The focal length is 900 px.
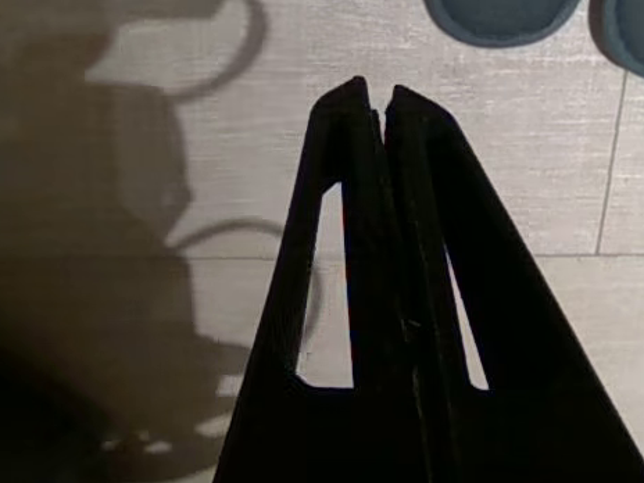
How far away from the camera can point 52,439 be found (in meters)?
0.518

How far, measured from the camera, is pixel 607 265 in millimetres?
501

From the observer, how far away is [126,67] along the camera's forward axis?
43.2 cm

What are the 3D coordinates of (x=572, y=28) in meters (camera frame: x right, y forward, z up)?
(0.122, 0.431, 0.105)

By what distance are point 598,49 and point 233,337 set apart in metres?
0.249

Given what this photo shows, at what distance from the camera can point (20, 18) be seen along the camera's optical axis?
417 millimetres

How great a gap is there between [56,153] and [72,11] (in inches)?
2.96

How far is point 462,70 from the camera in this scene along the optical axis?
1.446ft

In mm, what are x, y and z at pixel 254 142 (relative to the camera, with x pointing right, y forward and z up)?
(-35, 455, 52)

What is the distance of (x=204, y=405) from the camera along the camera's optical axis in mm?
537

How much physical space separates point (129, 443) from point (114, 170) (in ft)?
0.589

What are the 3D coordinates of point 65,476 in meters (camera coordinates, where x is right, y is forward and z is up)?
(-0.142, 0.508, -0.128)

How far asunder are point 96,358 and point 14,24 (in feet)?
0.644

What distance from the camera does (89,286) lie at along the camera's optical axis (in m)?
0.493

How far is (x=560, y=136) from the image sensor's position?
460 millimetres

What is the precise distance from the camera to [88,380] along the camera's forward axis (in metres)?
0.524
